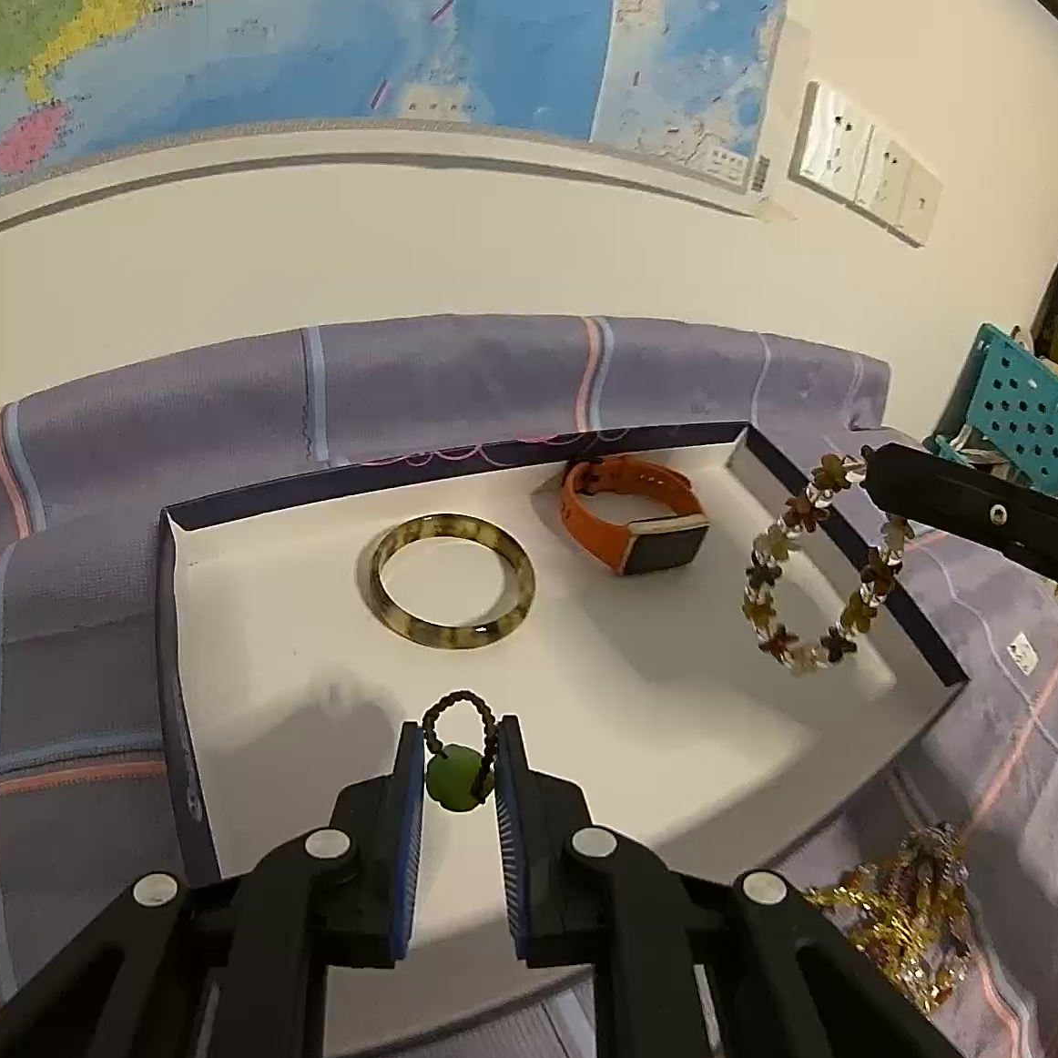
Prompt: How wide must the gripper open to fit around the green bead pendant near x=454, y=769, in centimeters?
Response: 1.5 cm

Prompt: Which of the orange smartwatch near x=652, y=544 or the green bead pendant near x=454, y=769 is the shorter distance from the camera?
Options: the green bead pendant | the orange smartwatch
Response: the green bead pendant

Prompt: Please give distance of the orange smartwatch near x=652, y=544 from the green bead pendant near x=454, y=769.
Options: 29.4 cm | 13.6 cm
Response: 13.6 cm

